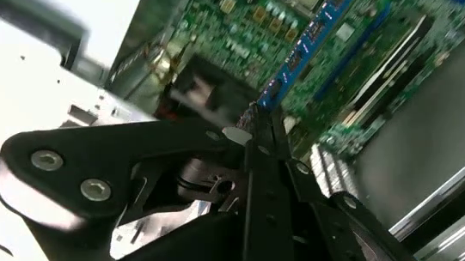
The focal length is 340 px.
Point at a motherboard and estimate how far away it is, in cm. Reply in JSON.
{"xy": [379, 21], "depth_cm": 31.3}
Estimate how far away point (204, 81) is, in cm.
28.2
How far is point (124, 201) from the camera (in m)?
0.076
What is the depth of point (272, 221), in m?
0.087
